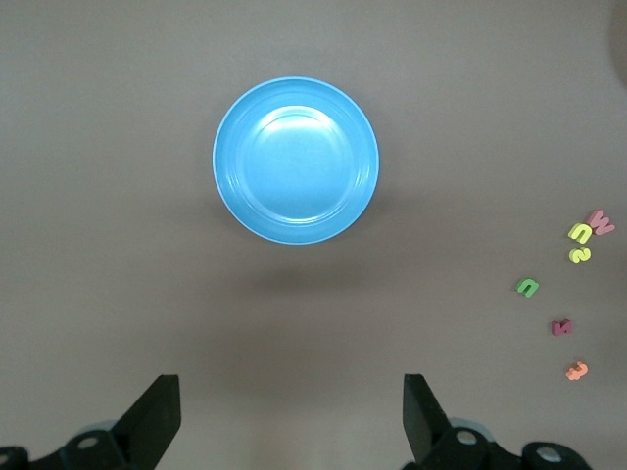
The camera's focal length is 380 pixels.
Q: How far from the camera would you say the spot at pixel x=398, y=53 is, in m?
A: 0.444 m
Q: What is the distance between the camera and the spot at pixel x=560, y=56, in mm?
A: 449 mm
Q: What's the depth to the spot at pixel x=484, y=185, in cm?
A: 48.9 cm
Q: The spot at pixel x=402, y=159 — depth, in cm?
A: 47.7 cm
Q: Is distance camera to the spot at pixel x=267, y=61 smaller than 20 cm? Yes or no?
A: no
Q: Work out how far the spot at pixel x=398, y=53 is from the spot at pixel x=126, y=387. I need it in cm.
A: 59.0 cm
